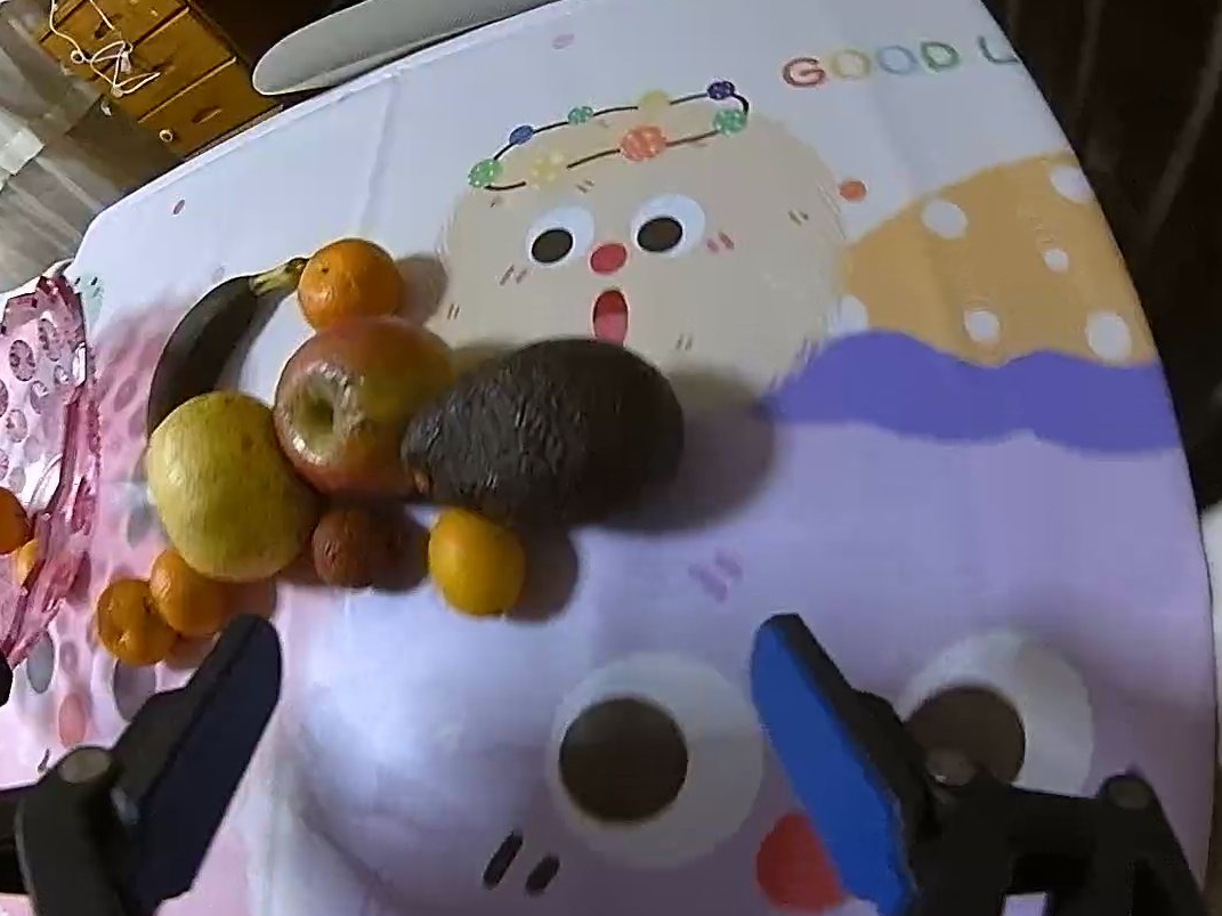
If the apple and the avocado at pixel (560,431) traded places, would the avocado then be on the right or left of the apple in the photo?
left
When the avocado is spotted before the apple during a straight side-to-side glance across the photo, toward which side, right or left, is the glance moving?
left
